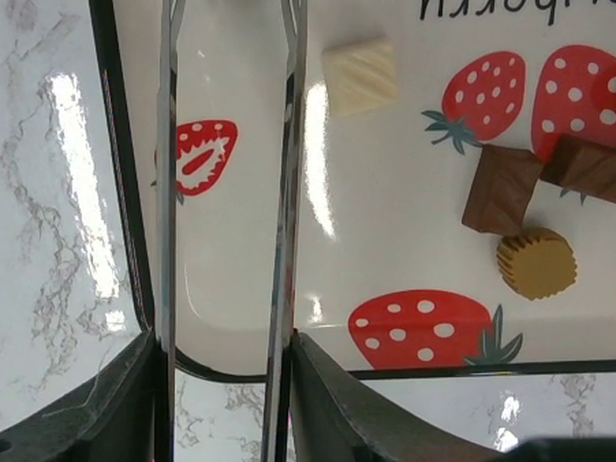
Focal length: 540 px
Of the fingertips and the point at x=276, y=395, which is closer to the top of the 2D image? the fingertips
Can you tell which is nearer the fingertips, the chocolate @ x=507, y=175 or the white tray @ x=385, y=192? the white tray
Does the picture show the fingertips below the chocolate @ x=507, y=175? yes
